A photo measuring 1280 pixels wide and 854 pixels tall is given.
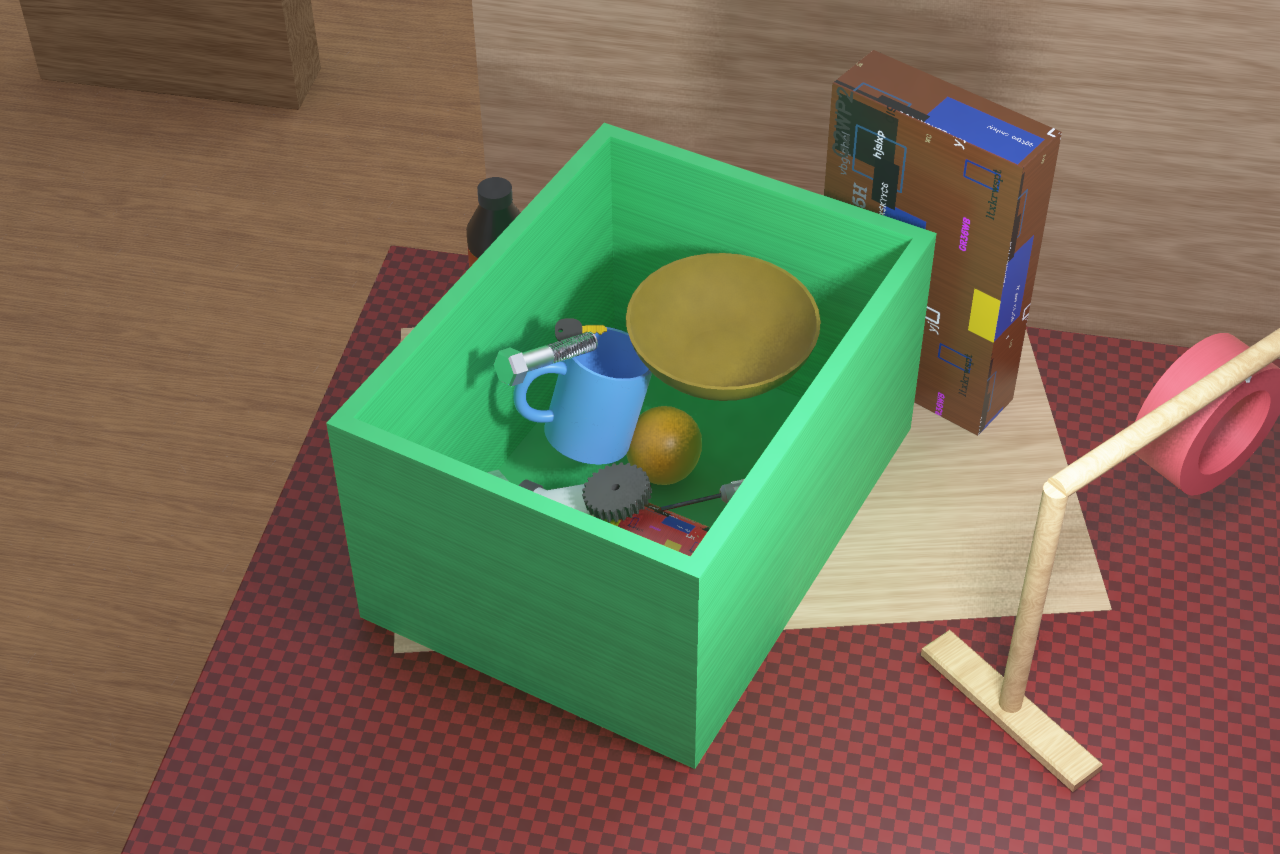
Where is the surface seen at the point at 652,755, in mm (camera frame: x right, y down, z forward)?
(9, 245, 1459)

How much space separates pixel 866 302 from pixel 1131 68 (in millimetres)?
556

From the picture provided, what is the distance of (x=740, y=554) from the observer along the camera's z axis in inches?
53.50

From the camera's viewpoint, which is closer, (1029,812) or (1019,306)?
(1029,812)

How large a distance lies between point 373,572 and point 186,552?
3.726ft

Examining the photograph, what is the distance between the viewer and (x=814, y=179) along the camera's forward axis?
2.161 m

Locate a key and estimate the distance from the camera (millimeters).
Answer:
(575, 329), 1561 millimeters

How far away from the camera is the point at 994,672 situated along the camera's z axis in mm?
1495

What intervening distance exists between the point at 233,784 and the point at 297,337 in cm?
147.2

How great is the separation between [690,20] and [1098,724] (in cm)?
91.2

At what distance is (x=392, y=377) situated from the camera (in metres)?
1.430

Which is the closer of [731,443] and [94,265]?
[731,443]

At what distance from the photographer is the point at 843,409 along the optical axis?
1.470 metres

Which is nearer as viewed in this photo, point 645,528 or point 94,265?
point 645,528

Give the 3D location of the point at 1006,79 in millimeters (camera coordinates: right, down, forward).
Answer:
(378, -359, 2020)

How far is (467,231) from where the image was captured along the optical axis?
5.628ft

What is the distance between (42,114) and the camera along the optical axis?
322.7 cm

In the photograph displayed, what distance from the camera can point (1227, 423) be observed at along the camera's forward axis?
148.9cm
